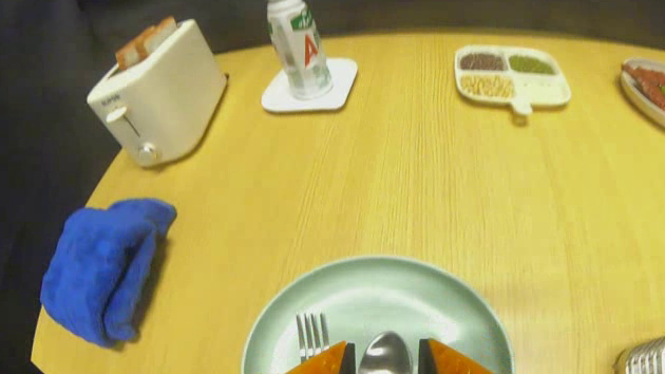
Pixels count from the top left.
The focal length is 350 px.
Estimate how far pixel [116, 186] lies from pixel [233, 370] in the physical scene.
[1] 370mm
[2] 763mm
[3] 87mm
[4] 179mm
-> [1] 370mm
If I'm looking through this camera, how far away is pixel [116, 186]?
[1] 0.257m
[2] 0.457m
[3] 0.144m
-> [2] 0.457m
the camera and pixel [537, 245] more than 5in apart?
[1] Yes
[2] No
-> [1] Yes
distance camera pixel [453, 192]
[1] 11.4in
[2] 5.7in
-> [1] 11.4in
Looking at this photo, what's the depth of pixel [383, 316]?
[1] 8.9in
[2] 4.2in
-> [1] 8.9in
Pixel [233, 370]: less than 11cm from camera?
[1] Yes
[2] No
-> [2] No
